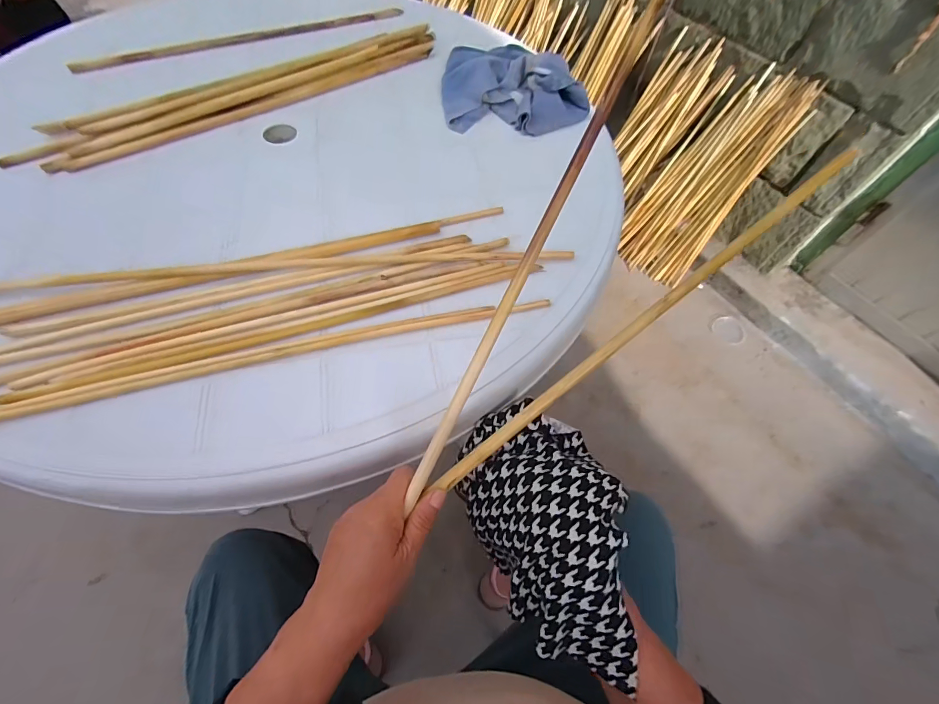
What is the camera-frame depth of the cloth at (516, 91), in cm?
57.4
